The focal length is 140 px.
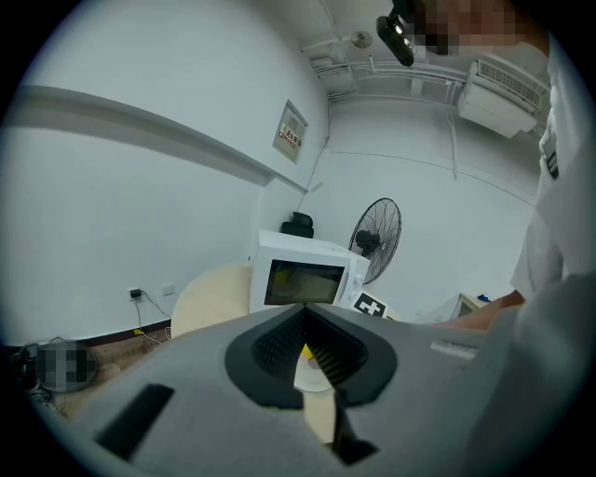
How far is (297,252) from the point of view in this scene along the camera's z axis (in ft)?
1.396

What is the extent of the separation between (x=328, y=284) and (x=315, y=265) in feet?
0.342

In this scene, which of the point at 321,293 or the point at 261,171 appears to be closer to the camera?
the point at 321,293

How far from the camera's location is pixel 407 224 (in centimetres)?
137.4

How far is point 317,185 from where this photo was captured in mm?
1867

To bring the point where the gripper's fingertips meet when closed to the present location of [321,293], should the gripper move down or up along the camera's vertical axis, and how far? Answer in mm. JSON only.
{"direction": "down", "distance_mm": 156}

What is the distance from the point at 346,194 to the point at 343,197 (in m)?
0.059

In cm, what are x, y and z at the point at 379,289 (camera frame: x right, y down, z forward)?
(94.1, 63.4, 151.5)

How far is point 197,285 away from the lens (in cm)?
48.8

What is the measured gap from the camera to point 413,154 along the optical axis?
50.66 inches

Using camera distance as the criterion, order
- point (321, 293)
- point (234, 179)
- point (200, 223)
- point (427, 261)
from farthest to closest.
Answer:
point (427, 261), point (234, 179), point (200, 223), point (321, 293)

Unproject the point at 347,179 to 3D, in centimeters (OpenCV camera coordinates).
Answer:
(59.4, -73.8, 168.0)

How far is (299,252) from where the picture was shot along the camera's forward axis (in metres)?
0.426

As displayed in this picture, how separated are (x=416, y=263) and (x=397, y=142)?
149.8cm

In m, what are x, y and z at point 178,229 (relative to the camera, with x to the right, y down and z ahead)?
(-0.859, -0.050, 0.799)

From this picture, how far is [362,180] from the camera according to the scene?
1.597m

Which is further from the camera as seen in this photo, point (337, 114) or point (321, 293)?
point (337, 114)

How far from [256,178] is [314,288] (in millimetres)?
1195

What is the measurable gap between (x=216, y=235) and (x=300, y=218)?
38.25 inches

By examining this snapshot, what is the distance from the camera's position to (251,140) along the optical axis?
93.4cm

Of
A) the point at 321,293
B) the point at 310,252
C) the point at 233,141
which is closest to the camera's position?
the point at 310,252

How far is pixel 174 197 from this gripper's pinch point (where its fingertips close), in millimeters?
1091

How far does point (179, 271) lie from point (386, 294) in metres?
2.098

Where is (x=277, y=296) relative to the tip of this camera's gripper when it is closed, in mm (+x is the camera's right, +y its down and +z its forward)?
(-89, 146, 333)

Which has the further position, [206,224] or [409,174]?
[409,174]

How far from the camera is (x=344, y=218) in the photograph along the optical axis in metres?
1.709

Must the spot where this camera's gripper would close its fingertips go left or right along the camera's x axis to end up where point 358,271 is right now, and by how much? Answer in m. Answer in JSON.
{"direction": "right", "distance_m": 0.216}
